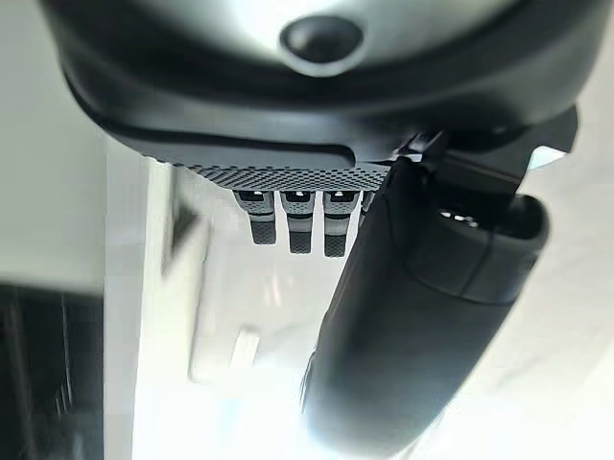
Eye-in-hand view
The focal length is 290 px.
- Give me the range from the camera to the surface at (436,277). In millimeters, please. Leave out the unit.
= 62
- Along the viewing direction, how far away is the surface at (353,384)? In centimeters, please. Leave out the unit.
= 8.2
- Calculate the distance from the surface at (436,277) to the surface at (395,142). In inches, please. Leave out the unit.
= 1.2
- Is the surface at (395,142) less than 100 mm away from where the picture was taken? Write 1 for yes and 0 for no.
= 1
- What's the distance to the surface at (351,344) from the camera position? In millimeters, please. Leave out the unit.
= 79
